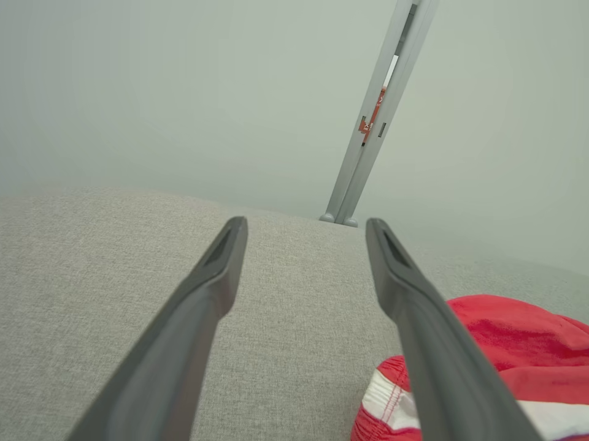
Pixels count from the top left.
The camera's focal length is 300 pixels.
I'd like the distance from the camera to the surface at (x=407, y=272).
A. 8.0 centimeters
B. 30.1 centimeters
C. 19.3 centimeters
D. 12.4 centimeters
A.
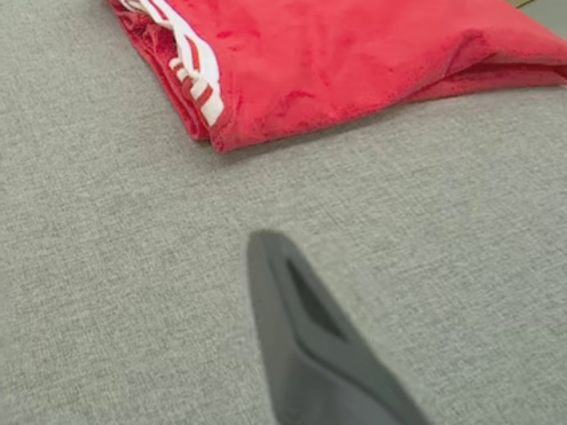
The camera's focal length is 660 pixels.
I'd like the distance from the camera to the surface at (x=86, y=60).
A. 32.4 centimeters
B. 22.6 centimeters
A.
